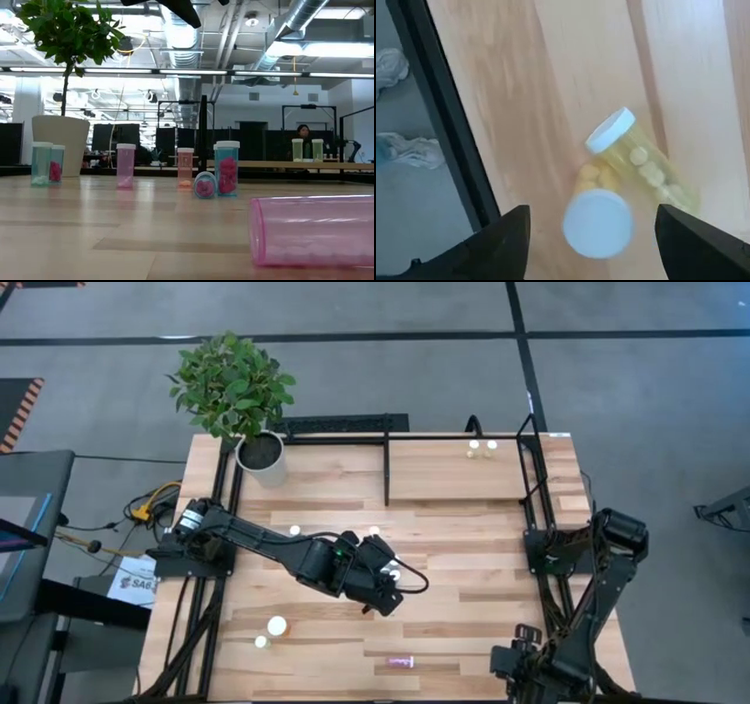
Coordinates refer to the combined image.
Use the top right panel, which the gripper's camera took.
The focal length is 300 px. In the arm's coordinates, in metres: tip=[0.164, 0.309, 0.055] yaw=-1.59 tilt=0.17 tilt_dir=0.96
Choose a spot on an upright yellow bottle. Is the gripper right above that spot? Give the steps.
Upright yellow bottle: pixel (598, 223)
Spot straight below the gripper: (594, 216)
Gap right in the picture ≈ 0.001 m
Gap up in the picture ≈ -0.003 m
Picture right, in the arm's axes = (cos(yaw), sin(yaw)) = (cos(-1.59), sin(-1.59)) = (-0.019, -1.000)
Picture up, in the arm's axes = (-sin(yaw), cos(yaw)) = (1.000, -0.019)
Move = gap right · picture right + gap up · picture up = 0.001 · (-0.019, -1.000) + (-0.003) · (1.000, -0.019) = (-0.003, -0.001) m
New position = tip + move = (0.164, 0.309) + (-0.003, -0.001) = (0.161, 0.308) m
Distance to move = √((-0.003)² + (-0.001)²) = 0.003 m
Lined up (within 0.02 m)? 0.003 < 0.02, so yes
